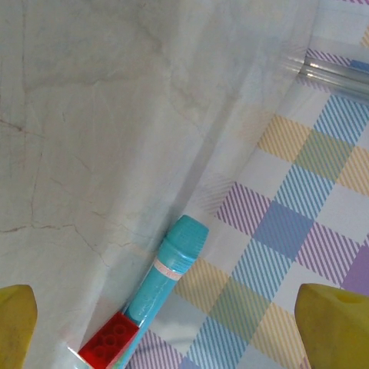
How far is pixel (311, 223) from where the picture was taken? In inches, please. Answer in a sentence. From the viewpoint of this photo, pixel (311, 223) is 23.9 in away.
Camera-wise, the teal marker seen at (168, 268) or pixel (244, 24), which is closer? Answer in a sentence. Between pixel (244, 24) and the teal marker seen at (168, 268), the nearer to the camera turns out to be pixel (244, 24).
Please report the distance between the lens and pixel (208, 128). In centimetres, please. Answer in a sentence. Pixel (208, 128) appears at a camera distance of 32.2 cm.
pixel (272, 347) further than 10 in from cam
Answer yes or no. Yes
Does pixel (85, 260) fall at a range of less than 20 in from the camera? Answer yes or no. Yes
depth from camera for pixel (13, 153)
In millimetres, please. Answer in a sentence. From the viewpoint of this photo, pixel (13, 153) is 124 mm away.
